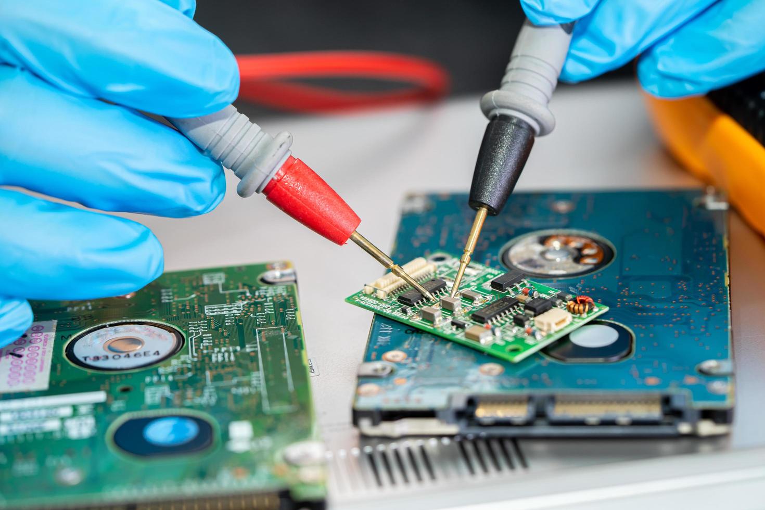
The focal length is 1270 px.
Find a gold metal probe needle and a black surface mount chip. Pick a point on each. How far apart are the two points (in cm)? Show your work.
Gold metal probe needle: at (470, 247), depth ≈ 24.8 cm
Black surface mount chip: at (494, 309), depth ≈ 23.5 cm
Offset across the image ≈ 1.2 cm
Depth offset = 24.8 - 23.5 = 1.3 cm
Distance = sqrt(offset across the image^2 + depth offset^2) = sqrt(1.2^2 + 1.3^2) = 1.8 cm
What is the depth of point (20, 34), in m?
0.229
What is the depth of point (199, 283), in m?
0.258
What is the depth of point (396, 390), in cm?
21.8
